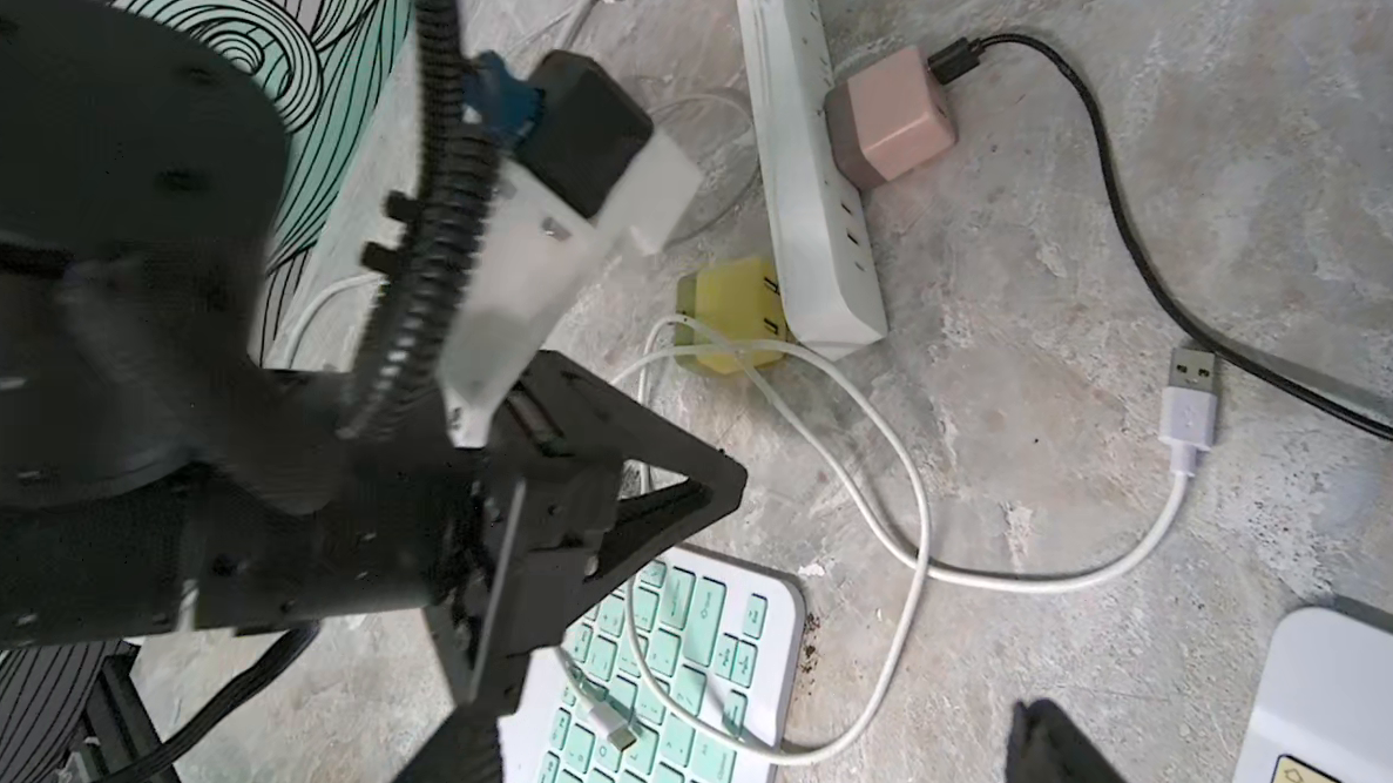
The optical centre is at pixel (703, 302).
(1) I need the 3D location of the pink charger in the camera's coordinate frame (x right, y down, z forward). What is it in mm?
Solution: 63, -62, 318
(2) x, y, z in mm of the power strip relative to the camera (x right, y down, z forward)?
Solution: 36, -3, 303
